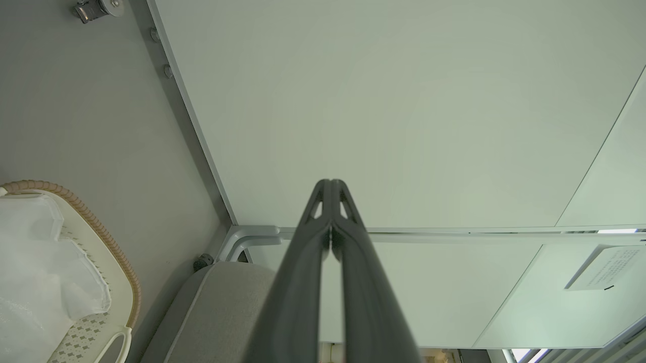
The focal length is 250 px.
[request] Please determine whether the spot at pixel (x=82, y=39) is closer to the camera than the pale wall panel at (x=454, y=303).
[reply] yes
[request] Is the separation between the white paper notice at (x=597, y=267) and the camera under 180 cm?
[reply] yes
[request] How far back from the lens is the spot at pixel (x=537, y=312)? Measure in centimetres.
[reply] 103.9 cm
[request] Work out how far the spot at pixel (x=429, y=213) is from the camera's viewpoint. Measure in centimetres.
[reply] 78.9 cm
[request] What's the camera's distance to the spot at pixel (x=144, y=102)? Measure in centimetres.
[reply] 59.5 cm
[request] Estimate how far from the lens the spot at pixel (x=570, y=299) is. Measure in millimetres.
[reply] 971 mm
